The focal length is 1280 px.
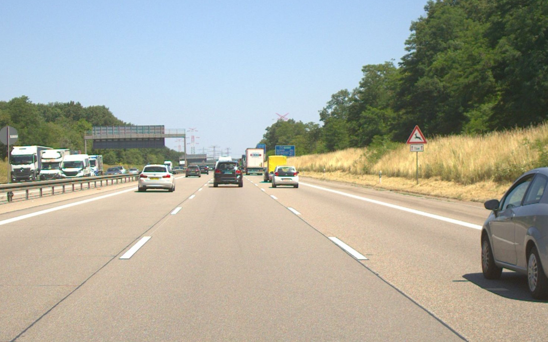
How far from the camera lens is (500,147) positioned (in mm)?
64958

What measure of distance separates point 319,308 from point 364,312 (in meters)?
0.60

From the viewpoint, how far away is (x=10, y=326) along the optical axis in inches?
465

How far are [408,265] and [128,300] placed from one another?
618cm

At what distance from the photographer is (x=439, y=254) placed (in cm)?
2085

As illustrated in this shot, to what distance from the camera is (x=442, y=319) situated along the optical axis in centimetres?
1248

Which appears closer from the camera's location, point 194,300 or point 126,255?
point 194,300

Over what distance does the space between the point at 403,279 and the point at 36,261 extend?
5757 millimetres

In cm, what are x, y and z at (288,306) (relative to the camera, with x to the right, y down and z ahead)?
(16, 143, 1364)

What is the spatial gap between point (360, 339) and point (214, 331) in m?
1.35

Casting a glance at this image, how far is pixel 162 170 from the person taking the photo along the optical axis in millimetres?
66062

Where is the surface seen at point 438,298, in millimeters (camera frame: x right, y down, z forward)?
(1825, 1409, 14268)

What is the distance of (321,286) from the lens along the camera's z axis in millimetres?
15587

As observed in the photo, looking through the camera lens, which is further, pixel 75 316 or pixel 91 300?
pixel 91 300

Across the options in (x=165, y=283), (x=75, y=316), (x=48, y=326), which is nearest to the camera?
(x=48, y=326)

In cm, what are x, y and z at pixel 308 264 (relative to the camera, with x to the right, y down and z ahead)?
(51, 137, 1888)

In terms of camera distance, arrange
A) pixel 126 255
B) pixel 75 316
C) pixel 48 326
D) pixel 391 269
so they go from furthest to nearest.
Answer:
pixel 126 255
pixel 391 269
pixel 75 316
pixel 48 326

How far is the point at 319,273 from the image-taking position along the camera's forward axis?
17.3m

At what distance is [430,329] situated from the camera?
11.6 metres

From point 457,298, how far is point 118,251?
8.35 meters

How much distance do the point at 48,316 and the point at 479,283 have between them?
234 inches

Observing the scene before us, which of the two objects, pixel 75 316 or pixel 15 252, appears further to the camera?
pixel 15 252

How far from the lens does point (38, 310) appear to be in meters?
12.9
